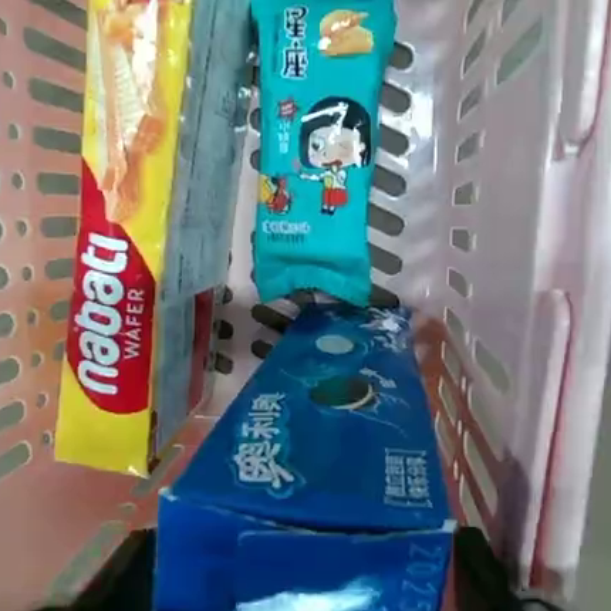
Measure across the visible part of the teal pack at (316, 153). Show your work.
True size: about 4.7 cm
Edge pixels: (259, 153), (375, 153)
Size in pixels = 375 - 259 = 116 px
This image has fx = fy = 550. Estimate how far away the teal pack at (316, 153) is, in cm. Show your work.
Depth = focal length * true size / size in pixels = 550 * 4.7 / 116 = 22.3 cm
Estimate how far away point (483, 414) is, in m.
0.168
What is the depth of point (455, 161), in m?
0.230
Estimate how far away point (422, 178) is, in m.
0.252
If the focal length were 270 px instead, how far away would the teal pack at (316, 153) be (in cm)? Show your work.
Depth = focal length * true size / size in pixels = 270 * 4.7 / 116 = 10.9 cm
